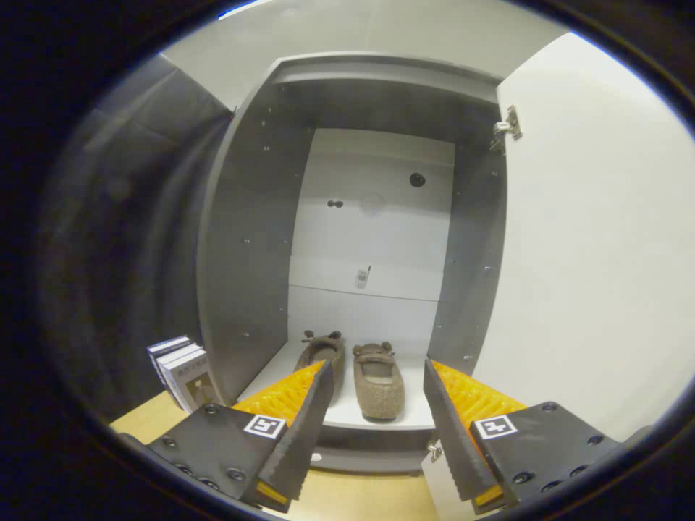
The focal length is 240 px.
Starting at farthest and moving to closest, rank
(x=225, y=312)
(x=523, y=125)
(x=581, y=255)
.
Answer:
(x=225, y=312), (x=523, y=125), (x=581, y=255)

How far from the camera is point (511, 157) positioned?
0.214m

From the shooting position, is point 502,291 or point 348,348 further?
point 348,348

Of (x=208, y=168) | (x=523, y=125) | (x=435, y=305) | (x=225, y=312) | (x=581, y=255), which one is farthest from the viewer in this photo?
(x=208, y=168)

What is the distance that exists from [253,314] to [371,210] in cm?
34.6

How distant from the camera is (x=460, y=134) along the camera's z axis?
0.408m

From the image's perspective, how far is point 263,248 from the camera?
384mm

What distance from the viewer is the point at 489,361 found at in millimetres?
216

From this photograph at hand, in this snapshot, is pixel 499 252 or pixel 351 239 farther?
pixel 351 239

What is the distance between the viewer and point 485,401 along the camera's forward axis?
7.6cm

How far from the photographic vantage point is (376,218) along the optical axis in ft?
1.699

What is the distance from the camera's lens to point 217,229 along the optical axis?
0.248m

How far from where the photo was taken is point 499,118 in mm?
231

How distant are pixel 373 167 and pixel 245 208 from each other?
0.338m

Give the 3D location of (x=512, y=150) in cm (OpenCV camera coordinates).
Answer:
(19.2, -16.1, 20.7)

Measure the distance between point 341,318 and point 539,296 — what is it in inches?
16.99

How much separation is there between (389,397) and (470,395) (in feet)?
0.648

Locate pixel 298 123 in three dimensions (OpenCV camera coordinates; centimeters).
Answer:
(-11.2, -31.6, 39.9)

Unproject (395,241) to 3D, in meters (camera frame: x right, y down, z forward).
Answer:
(0.105, -0.049, 0.513)

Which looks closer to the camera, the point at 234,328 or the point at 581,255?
the point at 581,255

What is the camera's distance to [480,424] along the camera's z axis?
0.178 ft

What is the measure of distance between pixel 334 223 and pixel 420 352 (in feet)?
1.311

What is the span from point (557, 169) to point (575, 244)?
8.4 cm
